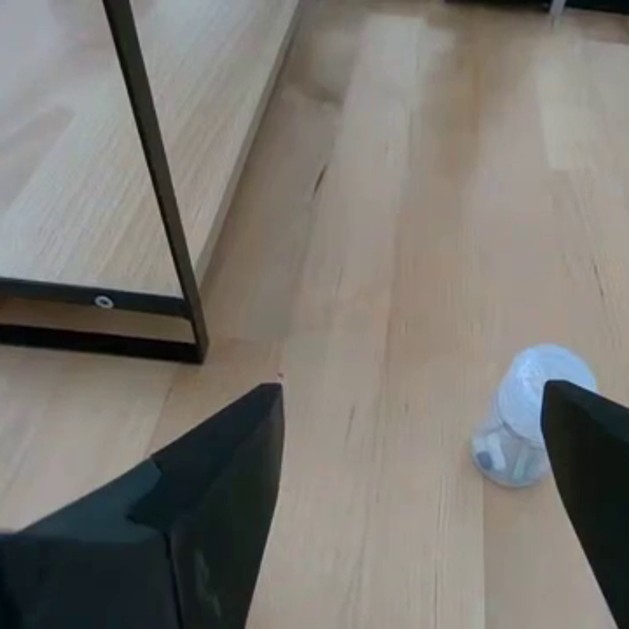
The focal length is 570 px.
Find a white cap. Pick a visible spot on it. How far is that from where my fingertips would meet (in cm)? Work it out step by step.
Where the fingertips would meet: at (428, 409), depth ≈ 10.9 cm
White cap: at (544, 364), depth ≈ 20.1 cm
Forward = object depth − fingertip depth = 20.1 − 10.9 = 9.2 cm
Right of the fingertips ≈ 5.0 cm
Down from the fingertips ≈ 0.0 cm
Distance = √(forward² + right² + down²) = √(9.2² + 5.0² + 0.0²) = 10.5 cm
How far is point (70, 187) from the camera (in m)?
0.27
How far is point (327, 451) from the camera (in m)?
0.24
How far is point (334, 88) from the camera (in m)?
0.41
